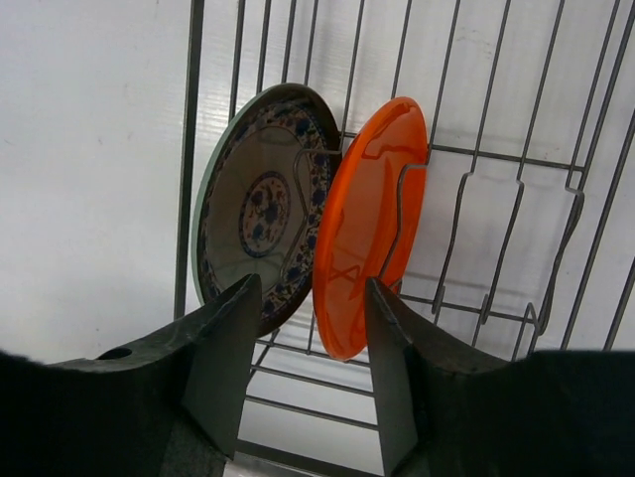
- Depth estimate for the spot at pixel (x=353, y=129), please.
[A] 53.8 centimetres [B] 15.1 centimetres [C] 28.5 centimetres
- [C] 28.5 centimetres
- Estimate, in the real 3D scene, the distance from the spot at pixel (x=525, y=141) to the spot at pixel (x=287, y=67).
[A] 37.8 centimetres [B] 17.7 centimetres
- [B] 17.7 centimetres
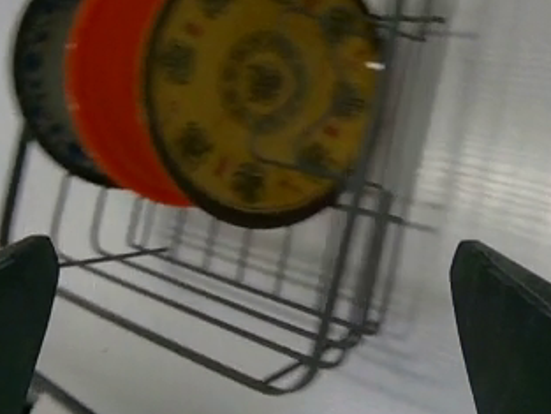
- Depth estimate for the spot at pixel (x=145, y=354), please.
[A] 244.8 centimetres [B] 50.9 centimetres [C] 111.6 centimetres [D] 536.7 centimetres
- [B] 50.9 centimetres
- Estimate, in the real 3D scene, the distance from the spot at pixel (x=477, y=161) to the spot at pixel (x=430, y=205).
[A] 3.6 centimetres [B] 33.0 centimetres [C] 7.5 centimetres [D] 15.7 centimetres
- [A] 3.6 centimetres
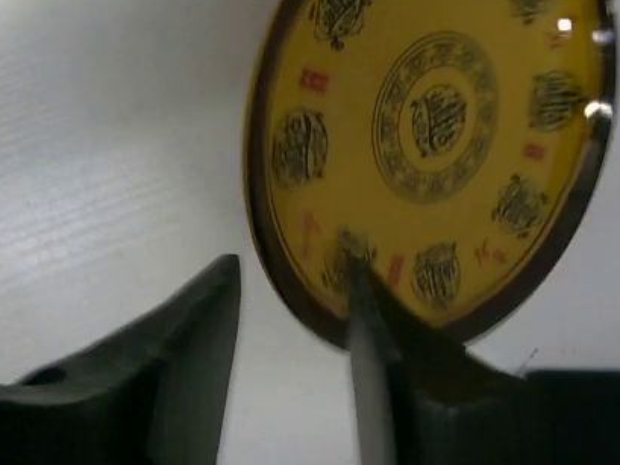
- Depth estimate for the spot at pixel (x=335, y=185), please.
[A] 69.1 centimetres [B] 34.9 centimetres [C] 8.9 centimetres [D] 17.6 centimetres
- [D] 17.6 centimetres
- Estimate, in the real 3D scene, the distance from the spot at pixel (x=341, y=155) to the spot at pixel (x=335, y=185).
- 0.9 centimetres
